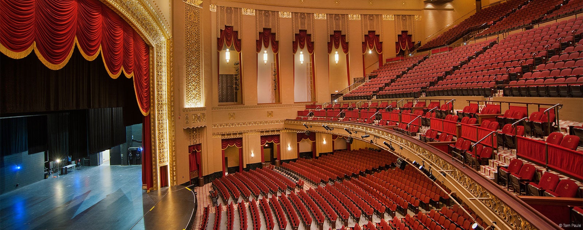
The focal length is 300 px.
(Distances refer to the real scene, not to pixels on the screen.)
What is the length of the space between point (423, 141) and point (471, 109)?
155cm

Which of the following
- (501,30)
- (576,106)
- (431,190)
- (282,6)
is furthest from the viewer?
(282,6)

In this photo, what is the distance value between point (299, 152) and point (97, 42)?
32.8ft

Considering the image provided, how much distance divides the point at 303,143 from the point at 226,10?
22.7ft

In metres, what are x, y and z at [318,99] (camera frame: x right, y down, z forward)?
(1.30, -0.75, 14.57)

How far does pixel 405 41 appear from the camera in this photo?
51.3ft

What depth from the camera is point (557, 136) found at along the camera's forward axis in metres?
3.87

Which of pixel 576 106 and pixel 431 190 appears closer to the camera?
pixel 576 106

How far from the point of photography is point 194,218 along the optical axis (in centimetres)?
695

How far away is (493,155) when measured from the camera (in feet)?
14.8

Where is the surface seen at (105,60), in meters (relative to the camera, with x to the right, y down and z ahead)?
(-3.86, -1.14, 6.24)

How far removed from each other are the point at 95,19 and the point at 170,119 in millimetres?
3853

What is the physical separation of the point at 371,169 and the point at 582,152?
23.9 ft

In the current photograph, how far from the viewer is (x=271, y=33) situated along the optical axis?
13805mm

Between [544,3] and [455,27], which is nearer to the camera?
[544,3]

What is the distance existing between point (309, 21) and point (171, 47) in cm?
718

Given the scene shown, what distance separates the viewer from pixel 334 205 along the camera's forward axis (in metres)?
7.89

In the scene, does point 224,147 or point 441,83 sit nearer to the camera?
point 441,83

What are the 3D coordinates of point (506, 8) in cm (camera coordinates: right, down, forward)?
(992, -490, 1385)

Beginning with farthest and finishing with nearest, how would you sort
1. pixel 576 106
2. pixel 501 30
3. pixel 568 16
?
pixel 501 30 > pixel 568 16 > pixel 576 106

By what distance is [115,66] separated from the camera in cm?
657

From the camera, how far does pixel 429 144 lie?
5551mm

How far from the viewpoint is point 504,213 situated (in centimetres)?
316
